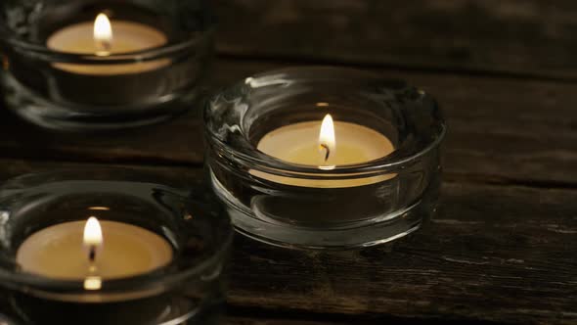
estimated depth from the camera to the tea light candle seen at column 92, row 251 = 36.2 centimeters.
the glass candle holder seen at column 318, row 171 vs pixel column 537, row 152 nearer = The glass candle holder seen at column 318, row 171.
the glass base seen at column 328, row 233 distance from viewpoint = 39.1 centimeters.
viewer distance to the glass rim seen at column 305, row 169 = 37.9 centimeters.
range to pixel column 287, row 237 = 39.4 centimeters.
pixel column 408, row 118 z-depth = 42.1 centimeters.
